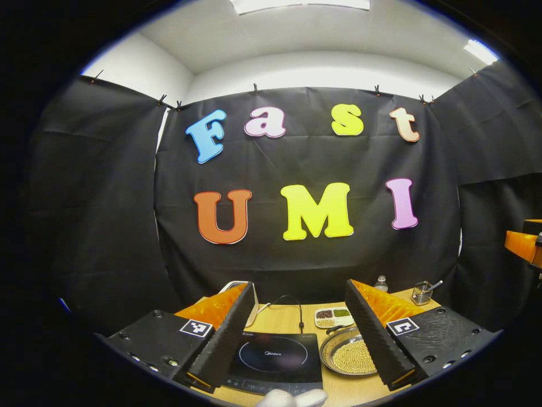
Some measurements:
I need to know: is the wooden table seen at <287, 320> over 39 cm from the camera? yes
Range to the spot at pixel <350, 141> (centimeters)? I'd estimate 81.3 cm.
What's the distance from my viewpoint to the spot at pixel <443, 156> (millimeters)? Its depth is about 652 mm.
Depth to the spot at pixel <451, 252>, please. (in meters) 0.547 m from the camera.
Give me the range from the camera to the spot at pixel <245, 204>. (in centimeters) Around 84.6 cm.
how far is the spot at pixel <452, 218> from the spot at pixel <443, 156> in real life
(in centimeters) approx 42.7 cm
